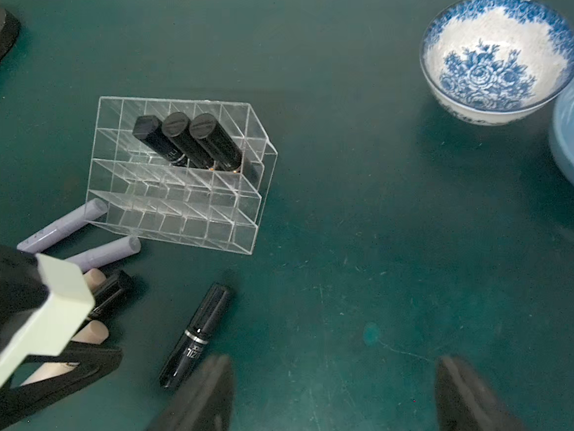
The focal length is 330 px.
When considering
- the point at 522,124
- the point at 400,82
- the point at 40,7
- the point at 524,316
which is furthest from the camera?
the point at 40,7

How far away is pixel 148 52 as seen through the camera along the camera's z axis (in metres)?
0.436

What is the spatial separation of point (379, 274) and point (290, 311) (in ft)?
0.252

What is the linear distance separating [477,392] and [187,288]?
26.9cm

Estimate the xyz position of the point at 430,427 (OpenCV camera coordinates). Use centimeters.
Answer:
(9.9, 13.3, 22.6)

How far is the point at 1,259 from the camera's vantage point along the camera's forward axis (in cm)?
15.5

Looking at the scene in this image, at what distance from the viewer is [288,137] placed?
333 millimetres

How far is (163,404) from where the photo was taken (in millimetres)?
282

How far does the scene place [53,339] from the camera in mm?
172

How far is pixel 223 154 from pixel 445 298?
0.653 ft

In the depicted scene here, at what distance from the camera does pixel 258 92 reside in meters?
0.364

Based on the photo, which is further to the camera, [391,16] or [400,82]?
[391,16]

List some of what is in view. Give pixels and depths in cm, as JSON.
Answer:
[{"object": "blue floral bowl", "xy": [503, 67], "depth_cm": 27.4}]

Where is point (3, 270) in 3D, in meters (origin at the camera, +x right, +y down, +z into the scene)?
(-0.113, 0.020, 0.152)

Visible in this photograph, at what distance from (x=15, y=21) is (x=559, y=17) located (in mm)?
690

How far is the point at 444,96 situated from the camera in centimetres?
24.5

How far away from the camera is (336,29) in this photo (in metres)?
0.365

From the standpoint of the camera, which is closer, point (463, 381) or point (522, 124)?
point (463, 381)
